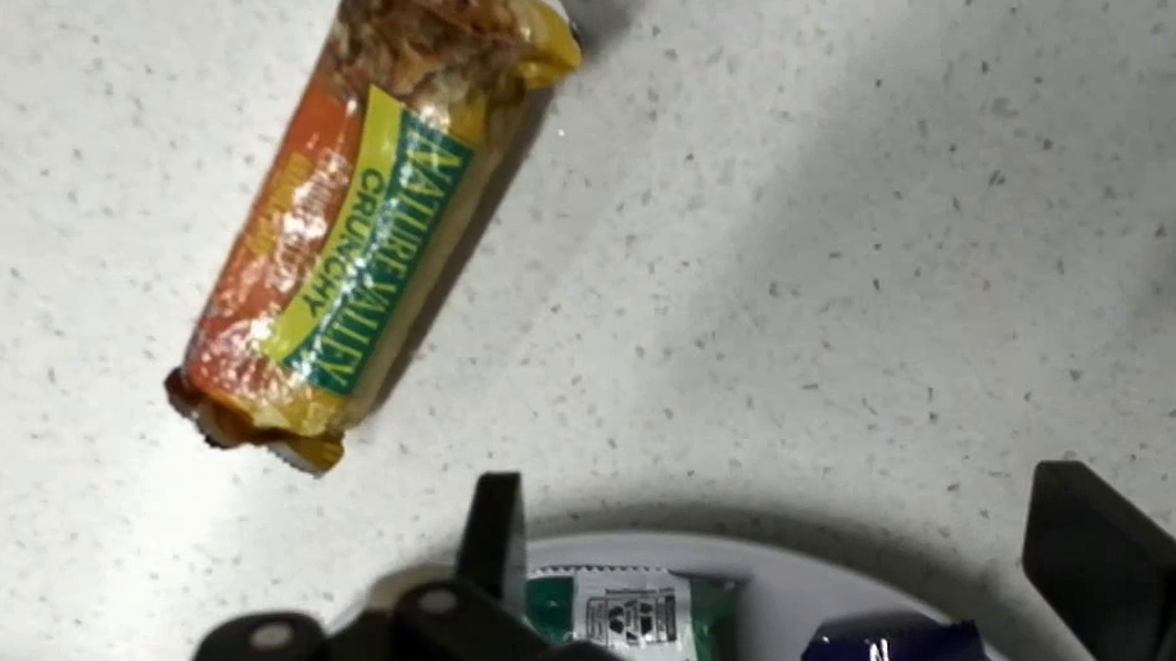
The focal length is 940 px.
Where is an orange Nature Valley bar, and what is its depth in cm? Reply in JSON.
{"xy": [349, 229], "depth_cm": 20.2}
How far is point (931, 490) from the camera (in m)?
0.238
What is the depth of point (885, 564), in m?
0.246
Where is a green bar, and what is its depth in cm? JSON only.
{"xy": [648, 612], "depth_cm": 24.7}
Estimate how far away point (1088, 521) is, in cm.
14.2
